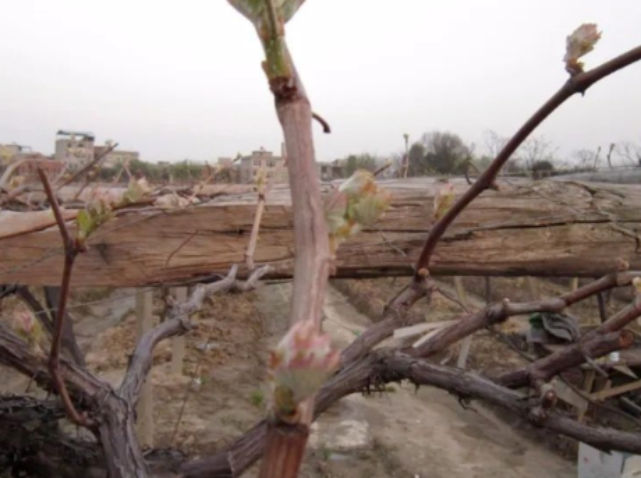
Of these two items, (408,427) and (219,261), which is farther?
(408,427)

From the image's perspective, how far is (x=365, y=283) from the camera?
1208 cm

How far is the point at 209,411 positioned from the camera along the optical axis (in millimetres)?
7092

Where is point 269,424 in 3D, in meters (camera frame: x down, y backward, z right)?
(0.08, -0.25, -0.02)

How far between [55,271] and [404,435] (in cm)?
560

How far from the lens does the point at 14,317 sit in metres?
0.73

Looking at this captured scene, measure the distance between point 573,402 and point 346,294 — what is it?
5.91 meters

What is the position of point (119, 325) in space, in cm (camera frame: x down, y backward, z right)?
(150, -962, -350)

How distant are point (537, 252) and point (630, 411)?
5.86 m

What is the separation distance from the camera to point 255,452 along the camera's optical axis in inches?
36.2

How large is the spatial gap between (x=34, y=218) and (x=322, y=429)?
554cm

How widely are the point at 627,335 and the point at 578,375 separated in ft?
20.7

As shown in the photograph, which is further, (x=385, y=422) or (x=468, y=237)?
(x=385, y=422)

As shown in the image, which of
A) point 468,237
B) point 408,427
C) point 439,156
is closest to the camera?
point 468,237

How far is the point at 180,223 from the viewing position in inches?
63.4

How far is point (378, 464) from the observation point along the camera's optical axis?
5.98 meters

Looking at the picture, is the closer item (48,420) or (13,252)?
(48,420)

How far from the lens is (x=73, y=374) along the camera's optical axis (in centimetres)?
89

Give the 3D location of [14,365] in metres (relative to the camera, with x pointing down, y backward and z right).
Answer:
(0.20, -0.89, -0.49)

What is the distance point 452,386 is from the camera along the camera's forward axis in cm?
102

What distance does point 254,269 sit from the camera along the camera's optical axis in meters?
1.51

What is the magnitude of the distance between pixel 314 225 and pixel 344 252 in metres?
1.33

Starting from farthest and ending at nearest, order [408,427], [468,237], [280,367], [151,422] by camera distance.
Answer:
[408,427] > [151,422] > [468,237] > [280,367]
